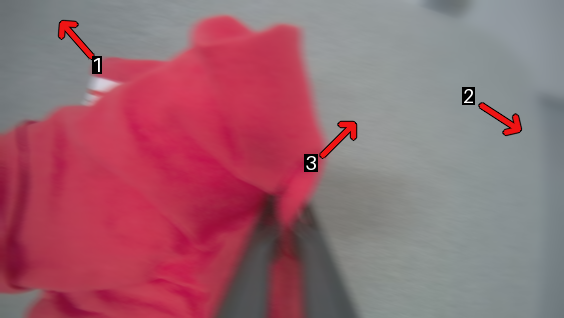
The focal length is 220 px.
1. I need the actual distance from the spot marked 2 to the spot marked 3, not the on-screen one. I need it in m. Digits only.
0.194
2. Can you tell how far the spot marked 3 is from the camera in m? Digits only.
0.209
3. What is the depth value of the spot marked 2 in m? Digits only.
0.227
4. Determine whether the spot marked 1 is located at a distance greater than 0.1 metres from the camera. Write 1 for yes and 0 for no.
1
